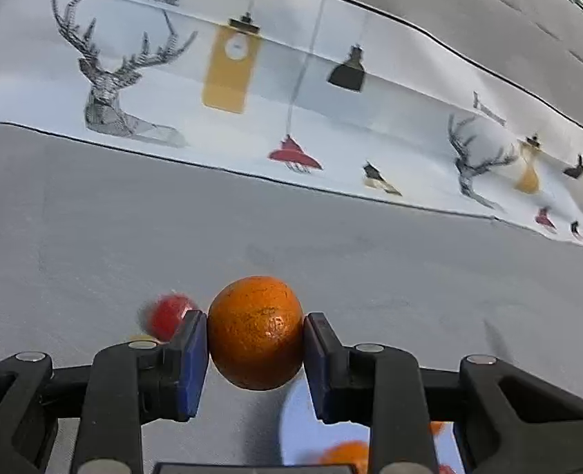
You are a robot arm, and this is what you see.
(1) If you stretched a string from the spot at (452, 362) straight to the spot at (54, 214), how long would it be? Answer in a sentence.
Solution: The spot at (452, 362) and the spot at (54, 214) are 37.3 cm apart.
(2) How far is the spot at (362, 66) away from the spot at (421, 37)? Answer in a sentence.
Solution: A string stretched from the spot at (362, 66) to the spot at (421, 37) would measure 11.1 cm.
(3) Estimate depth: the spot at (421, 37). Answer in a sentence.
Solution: From the lens, the spot at (421, 37) is about 71.8 cm away.
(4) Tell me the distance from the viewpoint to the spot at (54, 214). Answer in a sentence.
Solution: From the lens, the spot at (54, 214) is about 38.0 cm away.
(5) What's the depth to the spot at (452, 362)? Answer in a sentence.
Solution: The distance between the lens and the spot at (452, 362) is 45.5 cm.
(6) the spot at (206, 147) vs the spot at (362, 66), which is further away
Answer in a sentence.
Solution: As for the spot at (206, 147) and the spot at (362, 66), the farther away is the spot at (362, 66).
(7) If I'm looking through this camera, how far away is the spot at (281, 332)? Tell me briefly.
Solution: The spot at (281, 332) is at a depth of 14.4 cm.
